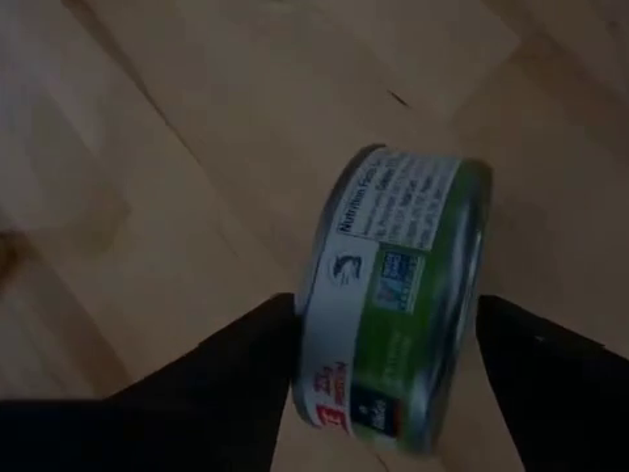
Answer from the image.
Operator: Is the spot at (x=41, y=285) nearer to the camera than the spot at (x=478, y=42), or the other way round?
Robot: the spot at (x=478, y=42)
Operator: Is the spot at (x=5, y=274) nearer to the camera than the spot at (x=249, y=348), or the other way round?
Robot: the spot at (x=249, y=348)
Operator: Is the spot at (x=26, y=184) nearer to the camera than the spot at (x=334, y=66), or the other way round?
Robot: the spot at (x=334, y=66)
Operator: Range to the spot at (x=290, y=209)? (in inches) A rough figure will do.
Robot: 7 inches
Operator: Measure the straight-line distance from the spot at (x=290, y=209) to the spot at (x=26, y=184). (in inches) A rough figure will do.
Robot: 7 inches
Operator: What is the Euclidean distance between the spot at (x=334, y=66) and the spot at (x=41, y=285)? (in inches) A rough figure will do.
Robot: 8 inches
